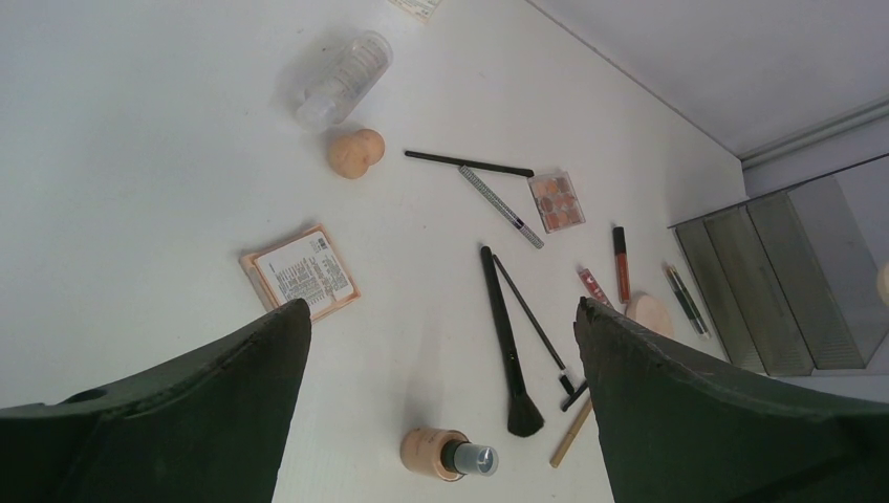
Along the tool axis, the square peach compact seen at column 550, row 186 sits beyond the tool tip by 33 cm.
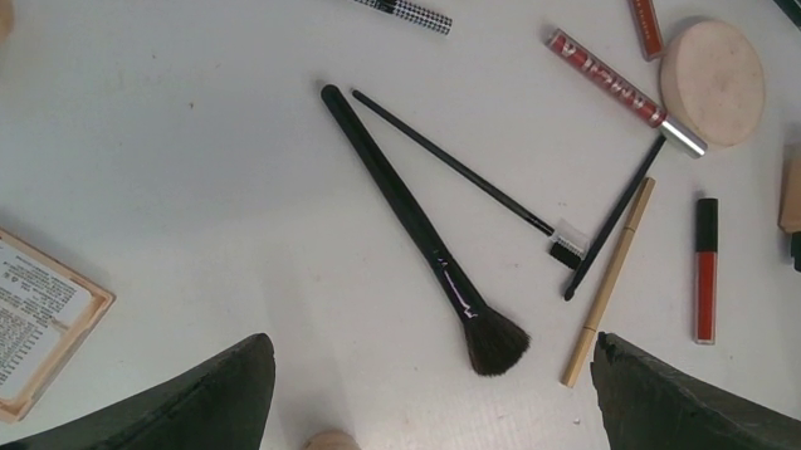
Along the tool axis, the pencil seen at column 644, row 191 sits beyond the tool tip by 20 cm.
